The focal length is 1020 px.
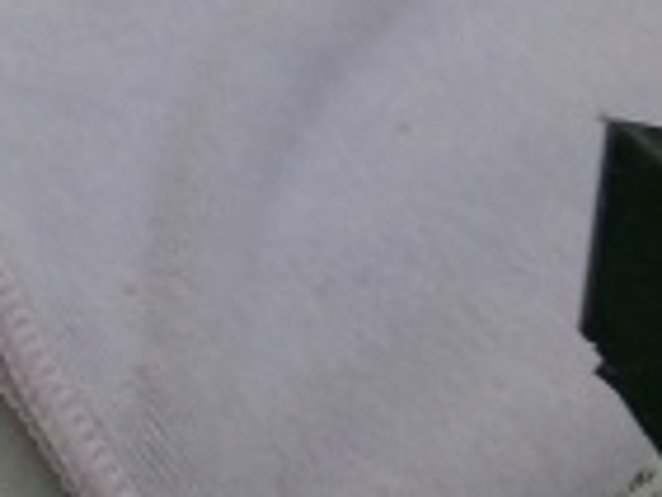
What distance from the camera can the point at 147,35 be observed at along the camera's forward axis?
20.8cm

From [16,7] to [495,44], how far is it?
0.371ft

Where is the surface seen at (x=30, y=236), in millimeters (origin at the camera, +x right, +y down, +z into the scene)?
(-50, -2, 164)

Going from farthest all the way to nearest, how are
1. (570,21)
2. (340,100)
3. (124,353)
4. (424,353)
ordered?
1. (570,21)
2. (340,100)
3. (424,353)
4. (124,353)

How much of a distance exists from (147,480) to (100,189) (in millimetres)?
56

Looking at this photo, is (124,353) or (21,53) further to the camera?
(21,53)

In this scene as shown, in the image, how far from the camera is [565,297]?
19.5cm

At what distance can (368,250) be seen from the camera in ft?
0.616

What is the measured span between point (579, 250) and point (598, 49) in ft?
0.245

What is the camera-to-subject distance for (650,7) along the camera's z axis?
28.2 centimetres

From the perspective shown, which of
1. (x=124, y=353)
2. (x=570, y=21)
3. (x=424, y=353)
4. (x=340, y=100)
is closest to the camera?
(x=124, y=353)

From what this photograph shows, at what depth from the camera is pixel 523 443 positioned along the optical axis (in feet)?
0.550

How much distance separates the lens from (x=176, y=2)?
21.7cm

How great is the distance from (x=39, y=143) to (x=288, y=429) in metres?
0.067

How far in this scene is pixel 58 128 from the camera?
0.597 ft

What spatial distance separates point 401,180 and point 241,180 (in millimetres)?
33

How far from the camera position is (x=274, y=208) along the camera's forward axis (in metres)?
0.187

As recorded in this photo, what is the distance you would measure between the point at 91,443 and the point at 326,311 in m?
0.050

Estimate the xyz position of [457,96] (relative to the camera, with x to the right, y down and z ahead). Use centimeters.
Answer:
(2.7, -3.4, 22.7)

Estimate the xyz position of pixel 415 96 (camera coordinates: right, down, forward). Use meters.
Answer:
(0.017, -0.033, 0.223)

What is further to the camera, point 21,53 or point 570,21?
point 570,21

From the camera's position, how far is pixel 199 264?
171 mm
